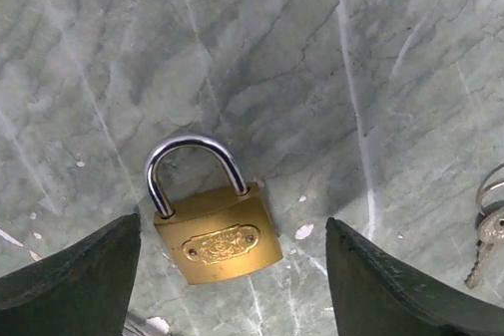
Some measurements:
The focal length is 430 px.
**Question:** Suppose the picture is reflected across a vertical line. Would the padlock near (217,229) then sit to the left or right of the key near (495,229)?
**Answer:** right

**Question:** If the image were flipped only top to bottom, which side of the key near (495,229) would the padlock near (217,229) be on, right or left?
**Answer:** left

